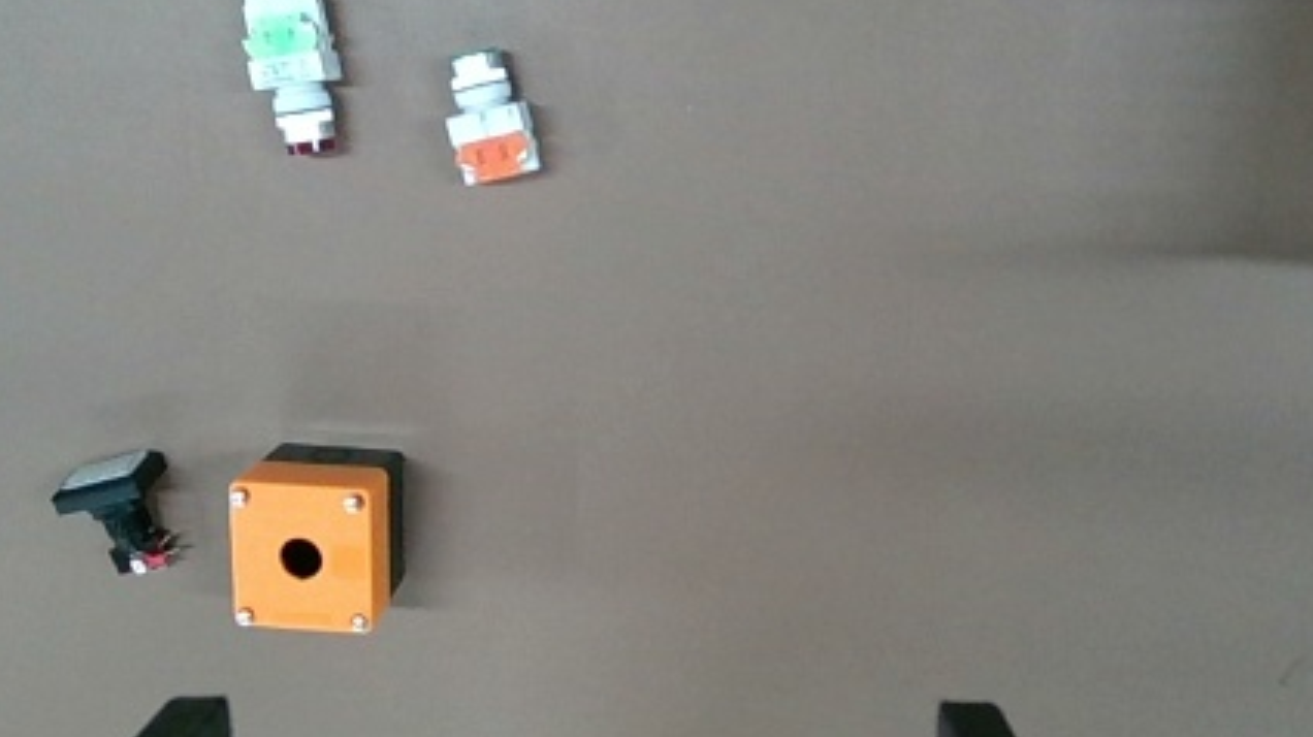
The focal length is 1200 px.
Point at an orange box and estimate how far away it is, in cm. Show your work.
Pixel: (317, 512)
Edges: (233, 537), (401, 537)
Span in pixels = 401 - 233 = 168 px
Real span ~ 8.2 cm
Distance = focal length * real span / span in pixels = 1200 * 8.2 / 168 = 58.6 cm
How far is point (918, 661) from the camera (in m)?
0.652
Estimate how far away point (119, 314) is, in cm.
63.9
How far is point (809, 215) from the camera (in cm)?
60.8
